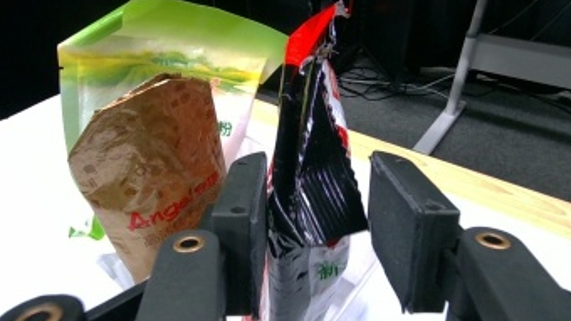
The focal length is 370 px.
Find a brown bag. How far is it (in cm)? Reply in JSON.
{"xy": [146, 160], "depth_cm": 19.8}
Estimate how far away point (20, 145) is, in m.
0.46
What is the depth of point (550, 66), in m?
1.41
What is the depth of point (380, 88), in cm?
192.1
